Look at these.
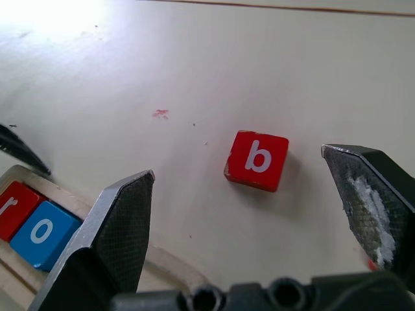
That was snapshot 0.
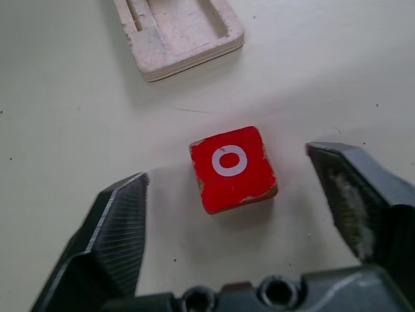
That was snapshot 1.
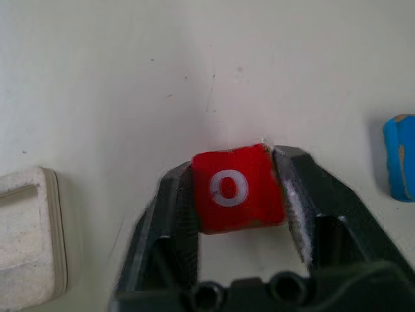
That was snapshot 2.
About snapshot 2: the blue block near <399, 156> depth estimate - 105 millimeters.
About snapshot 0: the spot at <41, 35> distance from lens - 280 millimeters.
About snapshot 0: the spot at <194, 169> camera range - 159 millimeters.
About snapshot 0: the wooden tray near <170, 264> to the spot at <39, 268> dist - 68 millimeters.
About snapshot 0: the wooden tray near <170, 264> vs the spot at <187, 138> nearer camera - The wooden tray near <170, 264>.
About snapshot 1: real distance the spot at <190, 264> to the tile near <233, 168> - 43 millimeters.
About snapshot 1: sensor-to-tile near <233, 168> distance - 104 millimeters.
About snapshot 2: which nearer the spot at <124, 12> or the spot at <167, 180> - The spot at <167, 180>.
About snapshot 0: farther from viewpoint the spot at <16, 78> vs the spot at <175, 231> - The spot at <16, 78>.
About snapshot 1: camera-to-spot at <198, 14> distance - 142 millimeters.
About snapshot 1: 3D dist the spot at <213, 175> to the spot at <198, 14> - 96 millimeters.
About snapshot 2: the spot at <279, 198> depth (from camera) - 97 millimeters.
